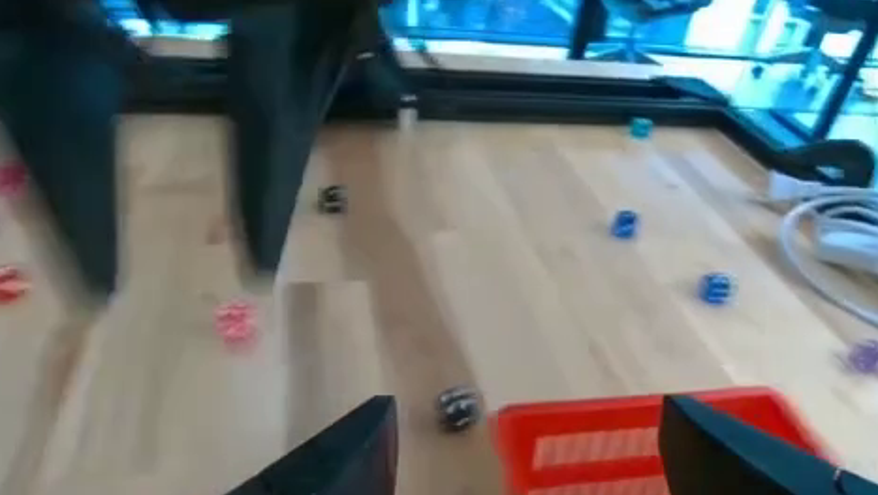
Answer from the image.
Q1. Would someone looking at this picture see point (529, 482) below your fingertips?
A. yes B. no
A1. A

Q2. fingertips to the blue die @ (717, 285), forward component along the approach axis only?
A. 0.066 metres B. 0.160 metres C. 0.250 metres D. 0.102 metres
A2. C

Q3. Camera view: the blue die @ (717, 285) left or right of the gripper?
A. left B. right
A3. B

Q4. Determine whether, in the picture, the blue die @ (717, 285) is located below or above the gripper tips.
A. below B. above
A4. B

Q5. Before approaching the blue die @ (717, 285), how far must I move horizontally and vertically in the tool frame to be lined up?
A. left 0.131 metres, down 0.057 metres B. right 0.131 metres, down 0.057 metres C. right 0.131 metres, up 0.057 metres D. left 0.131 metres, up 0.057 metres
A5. B

